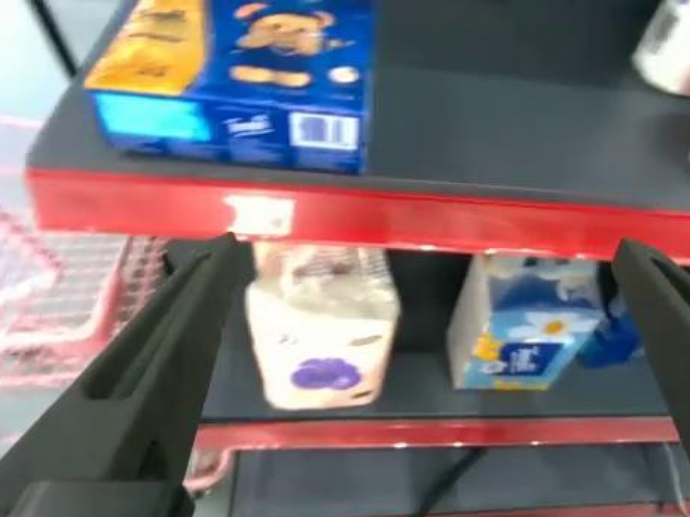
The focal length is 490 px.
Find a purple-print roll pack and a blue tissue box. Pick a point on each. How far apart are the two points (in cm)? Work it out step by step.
Purple-print roll pack: pixel (320, 333), depth ≈ 52.8 cm
Blue tissue box: pixel (528, 326), depth ≈ 55.8 cm
Difference across the image ≈ 23.5 cm
Depth difference = 55.8 - 52.8 = 3.0 cm
Distance = √(difference across the image² + depth difference²) = √(23.5² + 3.0²) = 23.7 cm
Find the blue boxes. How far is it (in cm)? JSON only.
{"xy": [240, 66], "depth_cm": 28.9}
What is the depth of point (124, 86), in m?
0.273
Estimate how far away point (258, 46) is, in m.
0.302
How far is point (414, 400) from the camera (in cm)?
66.9
